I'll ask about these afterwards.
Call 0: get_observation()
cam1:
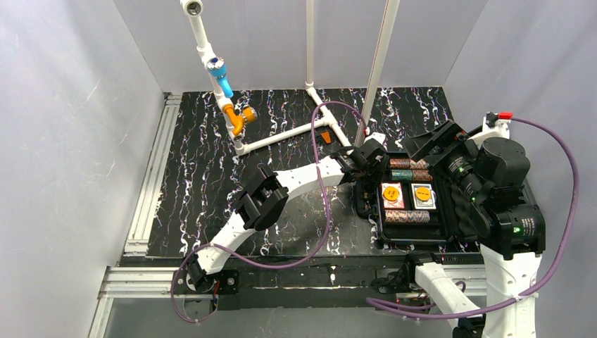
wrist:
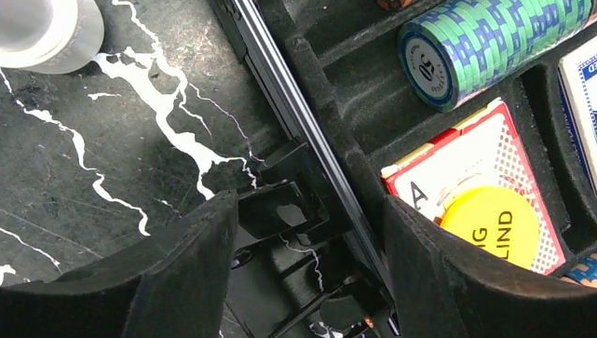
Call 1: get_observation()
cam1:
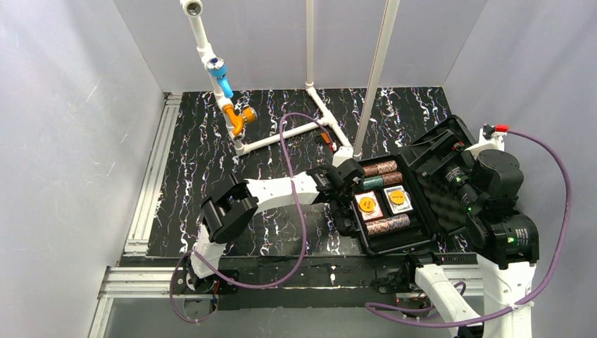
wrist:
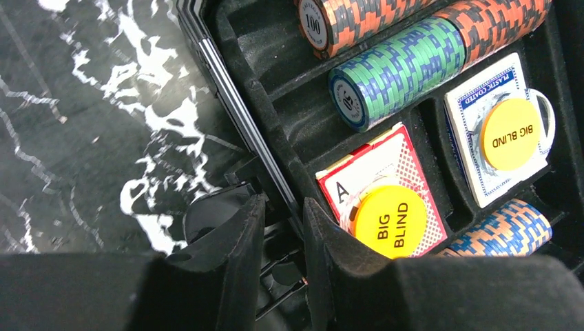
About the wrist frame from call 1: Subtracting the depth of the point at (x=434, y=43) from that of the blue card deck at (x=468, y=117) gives 3.2cm.
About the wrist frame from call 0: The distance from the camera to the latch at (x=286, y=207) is 14.6cm.
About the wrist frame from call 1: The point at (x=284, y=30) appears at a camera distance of 15.8cm.
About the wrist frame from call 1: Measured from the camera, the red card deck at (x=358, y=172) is 17.5cm away.
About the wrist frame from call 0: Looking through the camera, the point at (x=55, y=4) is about 10.6cm away.
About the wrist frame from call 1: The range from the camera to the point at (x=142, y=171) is 17.1cm.
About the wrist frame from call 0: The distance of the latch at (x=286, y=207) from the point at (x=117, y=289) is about 8.7cm.
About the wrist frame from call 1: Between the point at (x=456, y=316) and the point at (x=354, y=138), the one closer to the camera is the point at (x=456, y=316).
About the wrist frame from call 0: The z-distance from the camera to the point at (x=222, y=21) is 15.4cm.
